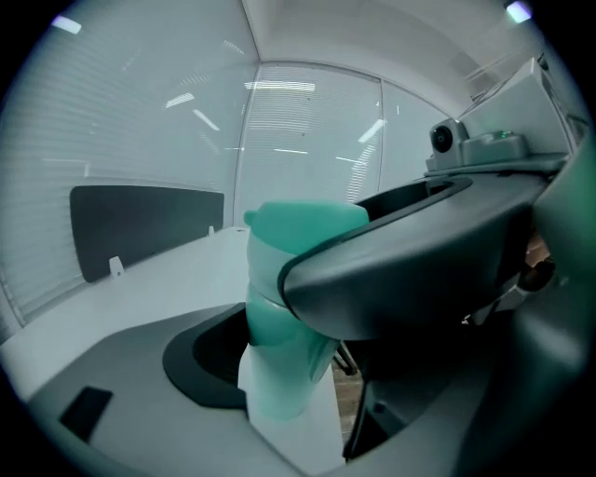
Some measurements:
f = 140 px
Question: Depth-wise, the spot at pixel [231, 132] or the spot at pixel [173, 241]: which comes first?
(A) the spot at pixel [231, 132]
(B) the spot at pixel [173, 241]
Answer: (B)

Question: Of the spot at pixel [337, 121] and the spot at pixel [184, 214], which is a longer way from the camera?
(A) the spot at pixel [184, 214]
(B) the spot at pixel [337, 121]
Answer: (B)

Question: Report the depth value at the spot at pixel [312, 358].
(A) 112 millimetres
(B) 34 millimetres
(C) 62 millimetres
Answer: (C)

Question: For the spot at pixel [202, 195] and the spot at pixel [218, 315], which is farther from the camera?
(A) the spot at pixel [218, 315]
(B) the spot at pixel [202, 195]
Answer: (B)

